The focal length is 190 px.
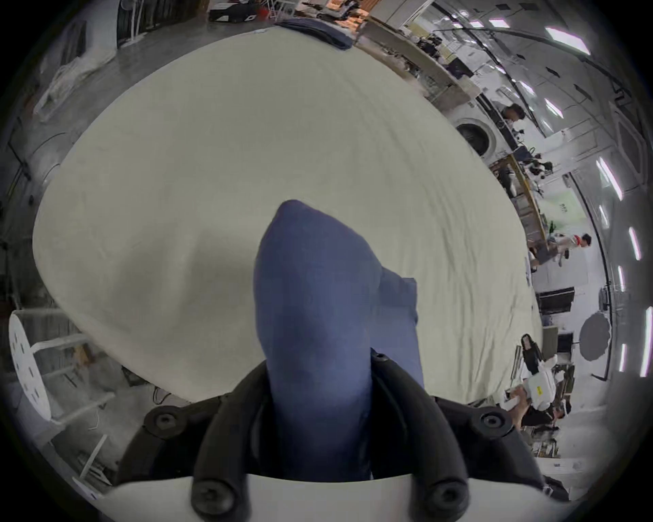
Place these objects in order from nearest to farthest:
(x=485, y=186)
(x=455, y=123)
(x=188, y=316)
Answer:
(x=188, y=316) → (x=485, y=186) → (x=455, y=123)

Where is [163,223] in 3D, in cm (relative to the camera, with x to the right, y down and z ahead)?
(-15.9, -3.7, 14.3)

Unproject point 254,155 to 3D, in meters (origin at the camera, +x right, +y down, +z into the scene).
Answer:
(-0.085, -0.126, 0.198)

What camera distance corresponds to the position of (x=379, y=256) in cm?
24.5

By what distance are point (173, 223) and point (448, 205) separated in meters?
0.493

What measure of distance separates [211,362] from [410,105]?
0.765 m

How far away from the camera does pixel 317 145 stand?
236 millimetres

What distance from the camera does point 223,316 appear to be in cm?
16.1

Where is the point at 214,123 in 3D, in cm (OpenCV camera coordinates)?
(-14.4, -17.8, 18.0)

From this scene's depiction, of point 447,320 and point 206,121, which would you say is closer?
point 206,121

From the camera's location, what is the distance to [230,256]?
172 mm

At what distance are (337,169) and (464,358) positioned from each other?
0.449 m

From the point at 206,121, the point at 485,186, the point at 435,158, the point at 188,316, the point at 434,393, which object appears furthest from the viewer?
the point at 485,186

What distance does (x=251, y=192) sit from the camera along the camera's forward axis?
0.622ft

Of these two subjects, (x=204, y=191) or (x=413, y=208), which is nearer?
(x=204, y=191)

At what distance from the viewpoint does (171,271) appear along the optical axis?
0.143 meters

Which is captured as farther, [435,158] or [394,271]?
[435,158]

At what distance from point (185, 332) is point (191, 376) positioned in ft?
0.145

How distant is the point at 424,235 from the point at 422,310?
0.411ft

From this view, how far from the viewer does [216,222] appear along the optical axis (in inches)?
6.70

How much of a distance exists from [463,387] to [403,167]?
1.651 ft

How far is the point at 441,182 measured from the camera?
38.6 cm

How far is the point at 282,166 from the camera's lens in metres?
0.210
